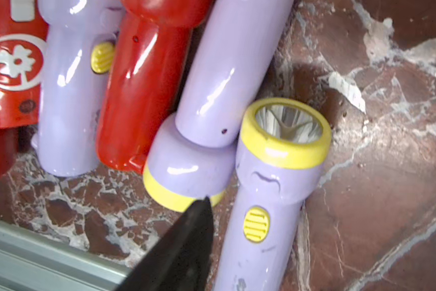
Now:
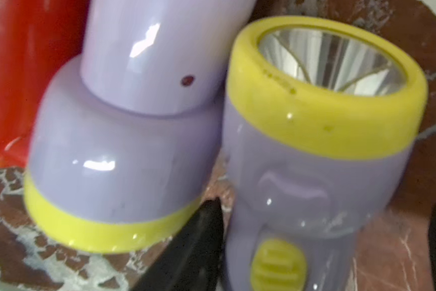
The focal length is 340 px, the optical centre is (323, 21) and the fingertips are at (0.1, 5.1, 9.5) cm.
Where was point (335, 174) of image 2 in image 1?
[284, 175]
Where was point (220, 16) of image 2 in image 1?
[239, 102]
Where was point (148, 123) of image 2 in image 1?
[204, 150]
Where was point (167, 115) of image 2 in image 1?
[213, 147]
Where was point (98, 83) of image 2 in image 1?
[183, 129]
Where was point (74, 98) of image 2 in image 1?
[171, 135]
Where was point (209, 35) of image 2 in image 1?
[234, 111]
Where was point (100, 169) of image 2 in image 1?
[182, 170]
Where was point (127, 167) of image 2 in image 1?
[194, 170]
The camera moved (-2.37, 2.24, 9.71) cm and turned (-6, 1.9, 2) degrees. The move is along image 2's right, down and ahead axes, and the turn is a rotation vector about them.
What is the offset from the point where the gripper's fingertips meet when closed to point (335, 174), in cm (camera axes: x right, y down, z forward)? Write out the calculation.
Same point in image 1: (284, 175)
Lens distortion: small
With the camera's turn undone = (284, 175) rotated by (6, -1.9, -2) degrees = (279, 136)
Parallax in x = 279 - 335 = -56 px
Pixels from centre = 279 - 323 = -44 px
Depth = (focal length × move right - pixels from centre × move ahead) / parallax = (340 × (-2.37) - (-44) × 9.71) / (-56) = (-805.8 - (-427.24)) / (-56) = -378.56 / (-56) = 6.8 cm
Right of the camera ≈ 0.3 cm
Down from the camera ≈ 2.8 cm
From the fingertips = (right, down, depth) - fingertips = (0.3, 2.8, 6.8) - (0.1, 5.1, 9.5) = (0.2, -2.3, -2.7) cm
Between the fingers? no
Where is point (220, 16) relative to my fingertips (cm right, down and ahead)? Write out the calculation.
Same point in image 1: (239, 102)
Lens distortion: small, but non-square pixels can throw off triangulation
Depth ≈ 7.7 cm
Right of the camera = (x - centre x) × depth / focal length = (220 - 323) × 7.7 / 340 = -2.3 cm
Down from the camera = (y - centre y) × depth / focal length = (16 - 21) × 7.7 / 340 = -0.1 cm
From the fingertips = (right, down, depth) - fingertips = (-2.3, -0.1, 7.7) - (0.1, 5.1, 9.5) = (-2.4, -5.2, -1.8) cm
Between the fingers? no
